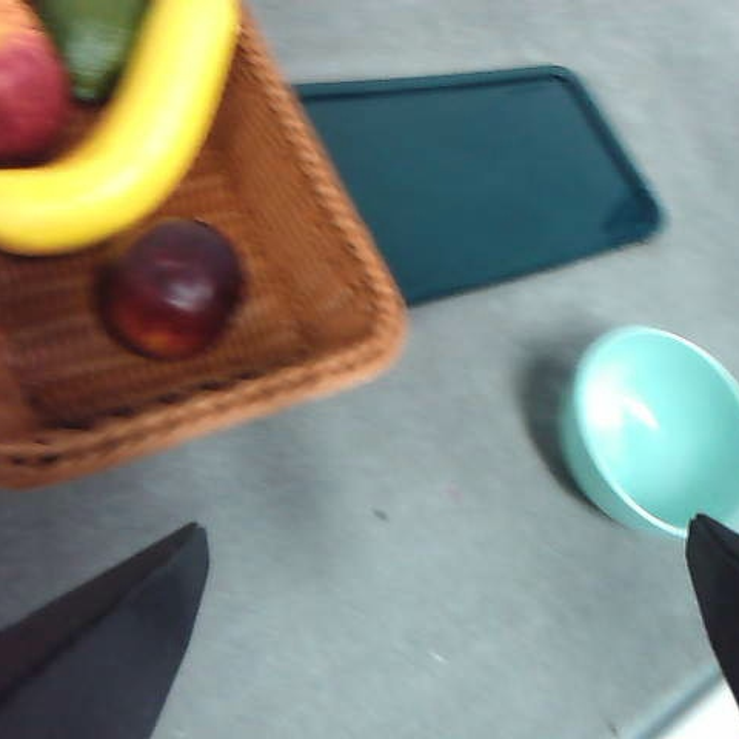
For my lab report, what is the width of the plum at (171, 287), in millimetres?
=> 65
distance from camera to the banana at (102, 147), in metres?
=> 0.326
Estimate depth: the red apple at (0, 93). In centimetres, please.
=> 29.7
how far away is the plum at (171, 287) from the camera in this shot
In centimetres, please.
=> 29.4
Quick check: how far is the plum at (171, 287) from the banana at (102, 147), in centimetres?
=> 8.8
